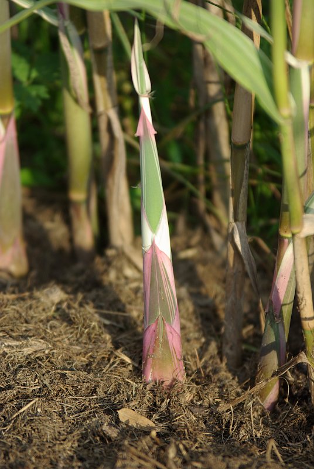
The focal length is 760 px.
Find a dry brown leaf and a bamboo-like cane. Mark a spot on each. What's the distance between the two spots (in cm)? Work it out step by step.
Dry brown leaf: pixel (136, 420), depth ~ 58.8 cm
Bamboo-like cane: pixel (77, 133), depth ~ 80.9 cm
Gap in the image plane ~ 26.0 cm
Depth gap = 80.9 - 58.8 = 22.1 cm
Straight-line distance = sqrt(gap in the image plane**2 + depth gap**2) = sqrt(26.0**2 + 22.1**2) = 34.1 cm
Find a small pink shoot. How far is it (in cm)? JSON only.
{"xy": [154, 247], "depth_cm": 59.3}
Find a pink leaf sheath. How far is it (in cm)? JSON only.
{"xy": [160, 321], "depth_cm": 60.9}
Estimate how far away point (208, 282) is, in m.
0.838
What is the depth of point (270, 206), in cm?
87.2
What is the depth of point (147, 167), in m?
0.576
